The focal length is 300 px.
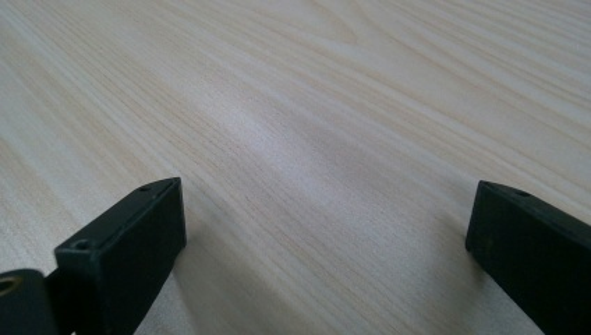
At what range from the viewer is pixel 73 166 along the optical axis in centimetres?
11.1

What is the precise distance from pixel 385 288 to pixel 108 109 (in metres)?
0.12

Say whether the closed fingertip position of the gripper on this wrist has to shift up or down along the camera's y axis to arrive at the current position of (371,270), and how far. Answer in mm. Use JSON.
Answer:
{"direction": "down", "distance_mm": 24}

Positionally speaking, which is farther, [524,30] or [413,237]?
[524,30]

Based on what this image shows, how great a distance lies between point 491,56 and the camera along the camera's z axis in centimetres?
13.6

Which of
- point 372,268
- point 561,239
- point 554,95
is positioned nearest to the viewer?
point 561,239

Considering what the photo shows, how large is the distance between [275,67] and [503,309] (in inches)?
4.72

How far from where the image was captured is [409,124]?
0.12 meters

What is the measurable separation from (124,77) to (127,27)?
3.3 centimetres

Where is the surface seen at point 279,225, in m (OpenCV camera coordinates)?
(-0.005, 0.019, 0.101)

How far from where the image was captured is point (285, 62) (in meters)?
0.13

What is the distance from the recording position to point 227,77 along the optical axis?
13.0 cm

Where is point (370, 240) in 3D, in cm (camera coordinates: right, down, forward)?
(2.5, 2.4, 9.9)

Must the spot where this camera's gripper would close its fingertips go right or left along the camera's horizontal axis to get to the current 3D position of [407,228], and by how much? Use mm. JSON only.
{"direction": "right", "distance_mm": 29}

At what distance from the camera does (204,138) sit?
0.12 m

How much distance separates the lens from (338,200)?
0.346 feet

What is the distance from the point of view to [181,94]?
4.97 inches

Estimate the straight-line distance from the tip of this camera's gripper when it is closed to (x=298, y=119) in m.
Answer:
0.03

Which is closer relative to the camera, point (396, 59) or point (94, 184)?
point (94, 184)

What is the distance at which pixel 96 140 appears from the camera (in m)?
0.12

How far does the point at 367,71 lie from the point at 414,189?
56mm

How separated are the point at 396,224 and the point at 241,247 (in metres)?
0.05

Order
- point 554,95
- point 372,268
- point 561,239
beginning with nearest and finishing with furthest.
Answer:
point 561,239, point 372,268, point 554,95

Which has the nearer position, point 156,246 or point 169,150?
point 156,246

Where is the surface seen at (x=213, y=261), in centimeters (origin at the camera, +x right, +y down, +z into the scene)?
(-2.6, 3.0, 9.6)

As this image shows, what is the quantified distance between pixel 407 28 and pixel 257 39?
7.2 cm

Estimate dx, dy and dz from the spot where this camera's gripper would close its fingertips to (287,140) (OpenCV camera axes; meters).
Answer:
(-0.011, -0.019, 0.004)
